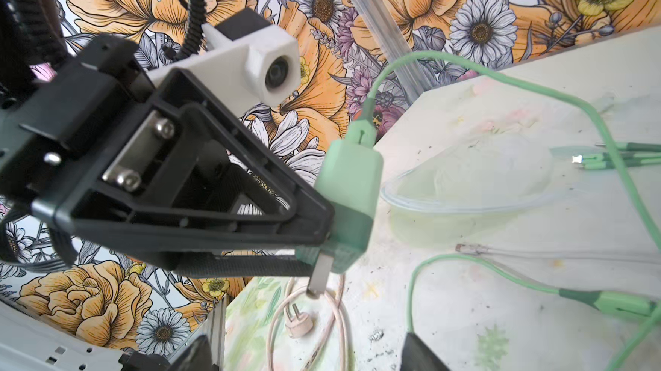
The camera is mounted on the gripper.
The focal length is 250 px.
the move, not forward, that aims the claw at the metal prongs at (319, 275), in millimetres? Roughly is fine. Answer: 7 millimetres to the right; 16 millimetres up
fingertips to the metal prongs at (319, 275), forward component along the gripper's pointing direction only, in millimetres? Roughly is fine. Answer: 19 millimetres
